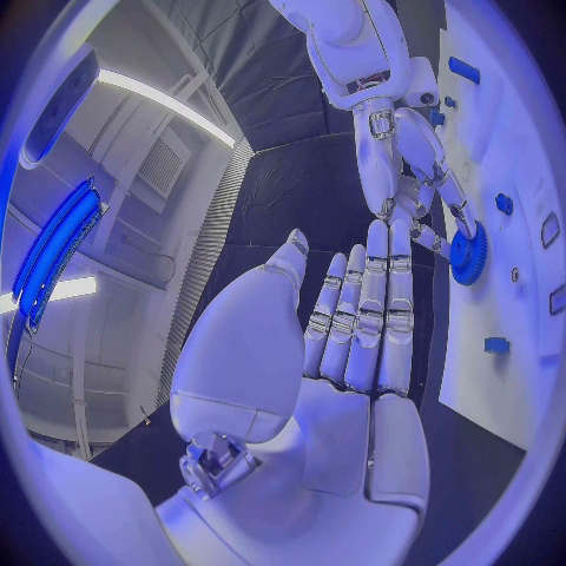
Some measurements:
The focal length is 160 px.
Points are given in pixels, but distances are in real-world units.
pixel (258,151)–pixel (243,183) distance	0.33 m.
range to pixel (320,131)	1.01 m.
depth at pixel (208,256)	1.29 m.
